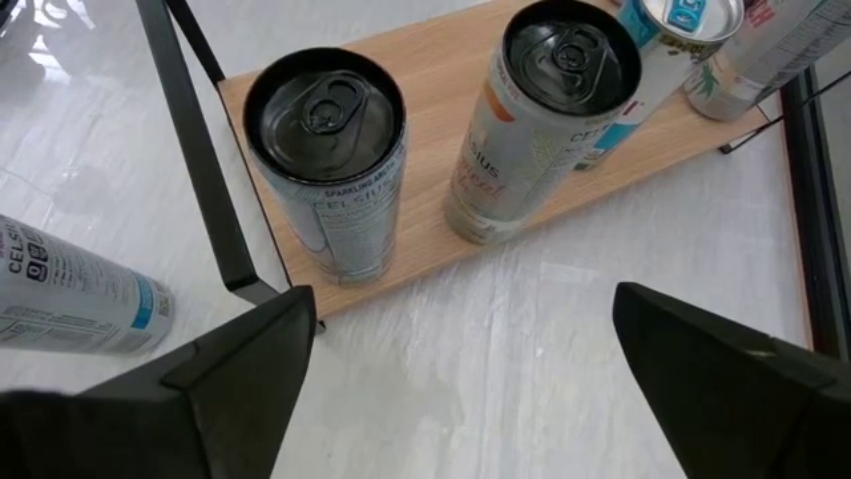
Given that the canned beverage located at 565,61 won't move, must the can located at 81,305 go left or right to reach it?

Right.

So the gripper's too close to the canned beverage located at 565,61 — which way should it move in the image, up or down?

Down.

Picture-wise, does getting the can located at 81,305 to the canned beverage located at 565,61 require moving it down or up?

Up.

